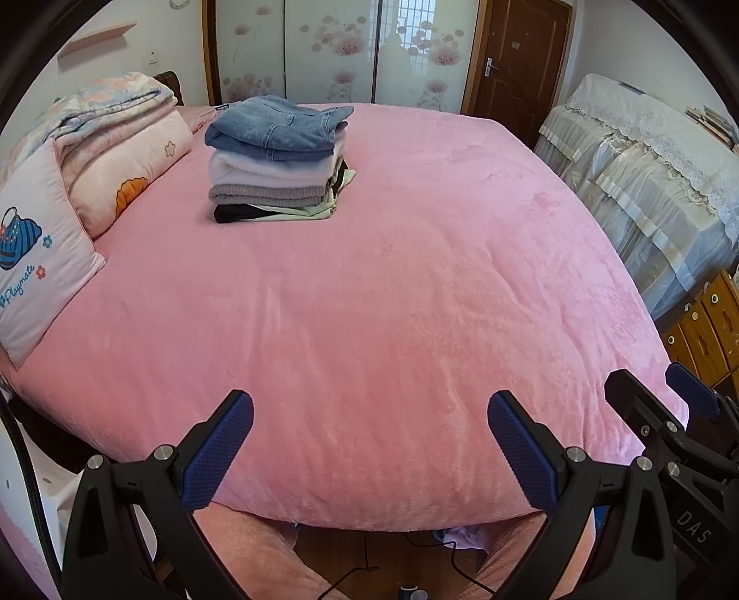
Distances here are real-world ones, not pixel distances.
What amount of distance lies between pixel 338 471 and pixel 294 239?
0.405 meters

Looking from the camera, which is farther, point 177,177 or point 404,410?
point 177,177

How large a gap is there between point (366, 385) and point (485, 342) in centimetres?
18.4

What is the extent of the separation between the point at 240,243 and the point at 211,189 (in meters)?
0.158

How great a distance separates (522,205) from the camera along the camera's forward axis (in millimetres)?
650

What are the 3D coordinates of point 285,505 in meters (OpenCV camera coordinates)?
(-0.098, 0.232, 0.273)

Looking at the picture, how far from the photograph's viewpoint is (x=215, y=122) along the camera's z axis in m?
0.404

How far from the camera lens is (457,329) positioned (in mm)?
401

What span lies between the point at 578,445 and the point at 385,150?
91.6 cm

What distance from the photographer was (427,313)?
417mm

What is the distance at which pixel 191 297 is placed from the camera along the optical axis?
0.419m

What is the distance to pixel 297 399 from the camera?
1.091 ft

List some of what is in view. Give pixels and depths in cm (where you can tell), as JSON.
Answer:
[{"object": "floor", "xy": [375, 559]}, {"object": "pink bed", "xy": [393, 300], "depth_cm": 43.1}, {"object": "door", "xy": [517, 60]}, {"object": "wardrobe", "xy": [333, 51]}, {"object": "folded quilt", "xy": [116, 134]}]

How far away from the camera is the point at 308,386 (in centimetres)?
34.4

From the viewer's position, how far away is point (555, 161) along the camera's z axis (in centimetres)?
139.7

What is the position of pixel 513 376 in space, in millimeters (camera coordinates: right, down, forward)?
(203, 90, 351)

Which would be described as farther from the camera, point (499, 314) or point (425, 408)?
point (499, 314)

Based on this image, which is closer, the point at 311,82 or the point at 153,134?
the point at 153,134
